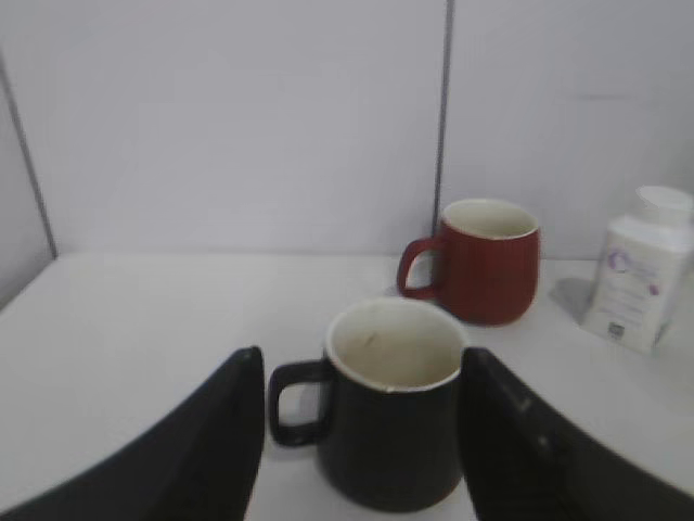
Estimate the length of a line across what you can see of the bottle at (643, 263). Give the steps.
Actual span ≈ 12.5 cm
Endpoints: (622, 344), (665, 187)
Apparent span = sqrt((665 - 622)^2 + (344 - 187)^2) = 163 px
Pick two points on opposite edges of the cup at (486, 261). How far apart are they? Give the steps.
Actual span ≈ 10.0 cm
Endpoints: (420, 239), (537, 278)
Apparent span = sqrt((537 - 420)^2 + (278 - 239)^2) = 123 px
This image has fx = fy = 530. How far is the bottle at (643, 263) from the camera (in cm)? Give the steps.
Depth = focal length * actual span / apparent span = 530 * 12.5 / 163 = 40.6 cm
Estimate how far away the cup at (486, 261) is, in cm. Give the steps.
Depth = focal length * actual span / apparent span = 530 * 10.0 / 123 = 43.1 cm
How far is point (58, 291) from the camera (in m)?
0.48
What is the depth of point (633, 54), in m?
0.47
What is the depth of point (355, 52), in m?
0.47
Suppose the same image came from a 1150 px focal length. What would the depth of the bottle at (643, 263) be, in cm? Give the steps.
Depth = focal length * actual span / apparent span = 1150 * 12.5 / 163 = 88.2 cm
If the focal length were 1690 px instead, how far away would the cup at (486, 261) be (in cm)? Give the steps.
Depth = focal length * actual span / apparent span = 1690 * 10.0 / 123 = 137.4 cm
